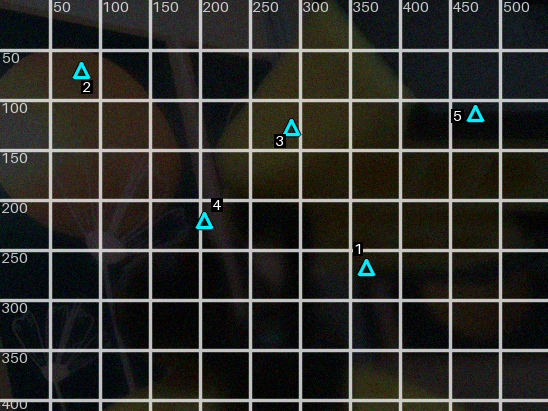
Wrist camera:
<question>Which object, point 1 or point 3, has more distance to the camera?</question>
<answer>point 1</answer>
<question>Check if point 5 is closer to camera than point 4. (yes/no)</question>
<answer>yes</answer>
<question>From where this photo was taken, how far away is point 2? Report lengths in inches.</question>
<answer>25.0 in</answer>
